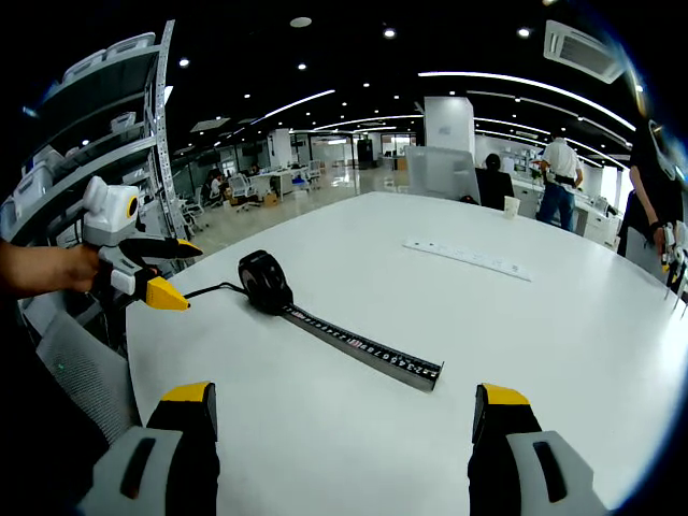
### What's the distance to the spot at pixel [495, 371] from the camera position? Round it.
About 20 cm

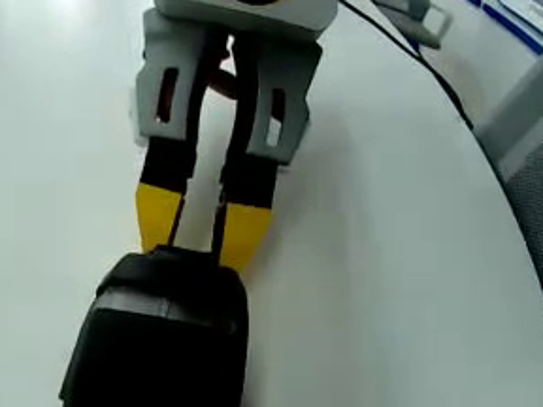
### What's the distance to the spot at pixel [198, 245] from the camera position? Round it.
About 22 cm

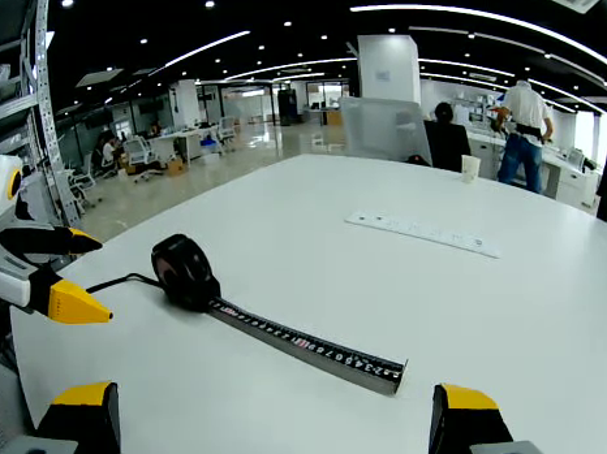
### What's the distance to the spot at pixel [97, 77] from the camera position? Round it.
About 362 cm

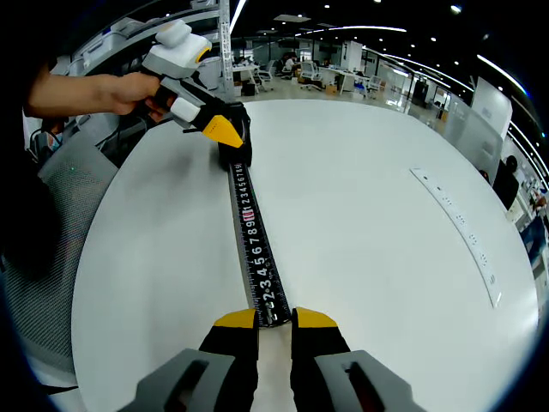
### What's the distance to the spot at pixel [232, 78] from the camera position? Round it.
About 72 cm

